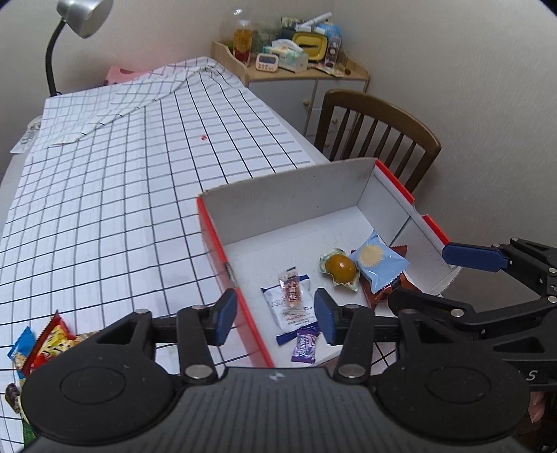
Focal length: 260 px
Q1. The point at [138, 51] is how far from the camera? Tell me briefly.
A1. The point at [138, 51] is at a depth of 71.5 centimeters.

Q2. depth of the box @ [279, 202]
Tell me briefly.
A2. Measured from the camera, the box @ [279, 202] is 36.0 centimeters away.

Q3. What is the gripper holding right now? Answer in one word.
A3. Nothing

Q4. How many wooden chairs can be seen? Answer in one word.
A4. One

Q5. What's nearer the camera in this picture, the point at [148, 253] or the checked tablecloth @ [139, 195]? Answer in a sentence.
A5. Of the point at [148, 253] and the checked tablecloth @ [139, 195], the camera is closer to the point at [148, 253].

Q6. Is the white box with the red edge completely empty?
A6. No, it has items inside

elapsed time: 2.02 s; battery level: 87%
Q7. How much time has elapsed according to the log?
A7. 2.02 s

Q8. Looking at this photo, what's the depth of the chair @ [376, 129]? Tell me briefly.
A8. Measured from the camera, the chair @ [376, 129] is 89.9 centimeters away.

